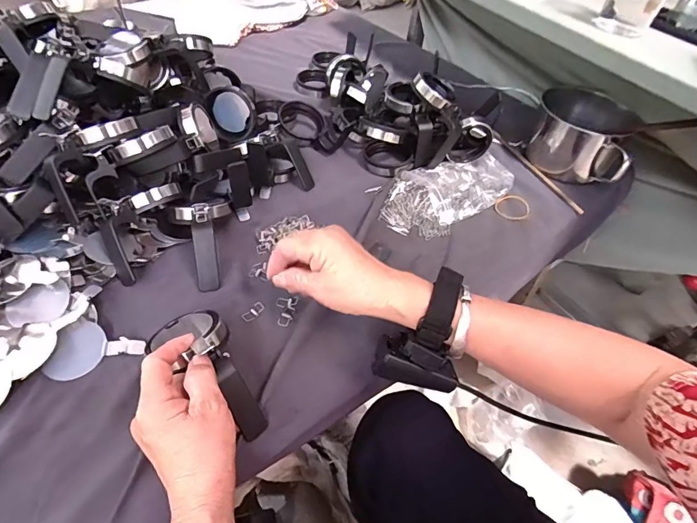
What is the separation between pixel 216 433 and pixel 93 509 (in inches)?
4.83

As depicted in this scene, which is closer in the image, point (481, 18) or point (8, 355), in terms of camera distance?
point (8, 355)

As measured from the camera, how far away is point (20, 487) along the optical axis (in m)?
0.33

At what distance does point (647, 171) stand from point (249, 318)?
701mm

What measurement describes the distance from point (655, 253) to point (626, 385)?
556 mm

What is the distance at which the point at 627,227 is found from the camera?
2.474 feet

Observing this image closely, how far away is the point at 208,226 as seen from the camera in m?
0.45

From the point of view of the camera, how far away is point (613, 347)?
322 mm

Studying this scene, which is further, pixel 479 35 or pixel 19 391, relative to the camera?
pixel 479 35

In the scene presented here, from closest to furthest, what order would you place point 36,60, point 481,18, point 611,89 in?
point 36,60 → point 611,89 → point 481,18

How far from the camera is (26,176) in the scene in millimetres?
428

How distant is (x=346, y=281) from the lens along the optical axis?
1.155 feet

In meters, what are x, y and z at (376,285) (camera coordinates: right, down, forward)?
(0.023, 0.019, 0.352)

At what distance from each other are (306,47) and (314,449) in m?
0.74

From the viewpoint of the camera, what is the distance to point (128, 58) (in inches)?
20.74

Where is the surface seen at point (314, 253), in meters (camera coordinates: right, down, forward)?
(-0.028, -0.007, 0.358)

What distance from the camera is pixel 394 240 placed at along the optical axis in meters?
0.54

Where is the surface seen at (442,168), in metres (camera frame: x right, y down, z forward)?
(0.137, -0.135, 0.625)

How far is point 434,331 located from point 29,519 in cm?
33.4

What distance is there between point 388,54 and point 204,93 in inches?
17.90

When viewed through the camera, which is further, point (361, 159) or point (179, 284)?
point (361, 159)

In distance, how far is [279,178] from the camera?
60.2 centimetres

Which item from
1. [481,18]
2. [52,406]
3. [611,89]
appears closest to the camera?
[52,406]
